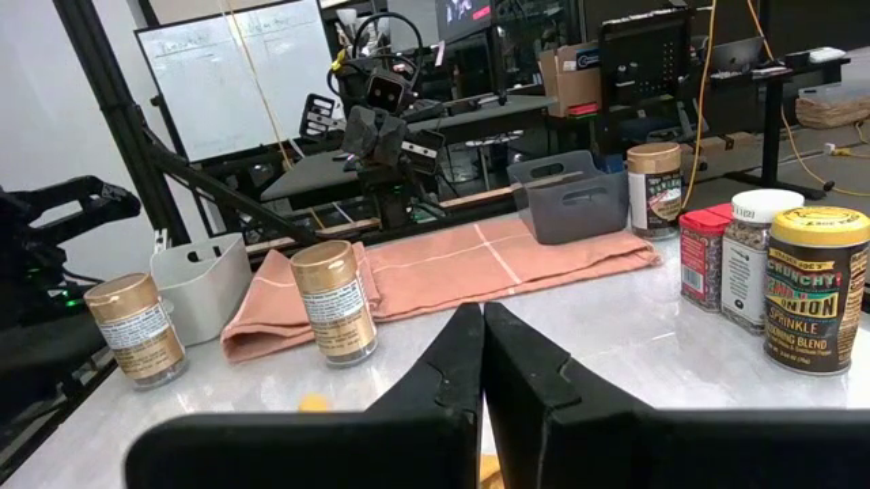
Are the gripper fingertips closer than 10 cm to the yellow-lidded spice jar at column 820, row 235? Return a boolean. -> False
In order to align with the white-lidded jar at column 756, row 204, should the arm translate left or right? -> Right
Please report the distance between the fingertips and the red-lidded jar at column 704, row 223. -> 0.343 m
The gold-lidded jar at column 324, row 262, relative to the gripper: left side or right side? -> Left
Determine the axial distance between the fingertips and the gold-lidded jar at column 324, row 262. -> 0.262 m
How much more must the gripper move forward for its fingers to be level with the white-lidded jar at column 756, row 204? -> 0.226 m
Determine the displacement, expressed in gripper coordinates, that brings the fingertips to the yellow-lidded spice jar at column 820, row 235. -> 0.221 m to the right; 0.033 m down; 0.159 m forward
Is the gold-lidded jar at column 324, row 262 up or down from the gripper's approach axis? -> Down
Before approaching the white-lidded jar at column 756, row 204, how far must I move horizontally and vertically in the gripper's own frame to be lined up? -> 0.225 m to the right; 0.031 m down
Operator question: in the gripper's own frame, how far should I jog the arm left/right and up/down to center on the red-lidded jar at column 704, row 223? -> 0.212 m to the right; 0.058 m down
